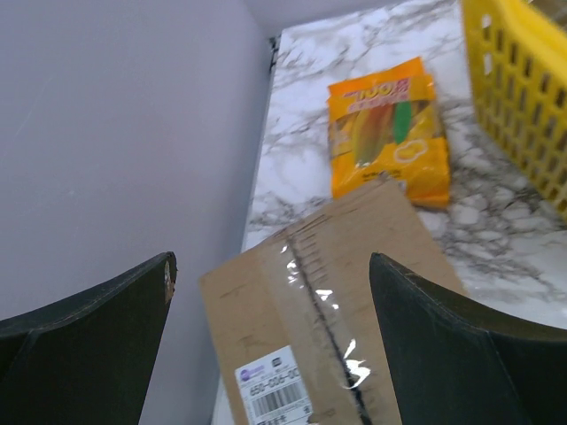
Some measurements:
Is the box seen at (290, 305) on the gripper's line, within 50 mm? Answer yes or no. No.
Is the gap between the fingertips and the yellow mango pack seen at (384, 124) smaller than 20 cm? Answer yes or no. No.
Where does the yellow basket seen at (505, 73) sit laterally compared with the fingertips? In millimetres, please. I'd say 182 mm right.
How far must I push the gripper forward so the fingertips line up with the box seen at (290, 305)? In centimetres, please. About 3 cm along the axis.
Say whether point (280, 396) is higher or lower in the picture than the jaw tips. Point (280, 396) is lower in the picture.
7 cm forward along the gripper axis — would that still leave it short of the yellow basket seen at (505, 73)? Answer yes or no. Yes.
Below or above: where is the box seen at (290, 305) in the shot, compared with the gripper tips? The box seen at (290, 305) appears below the gripper tips in the shot.
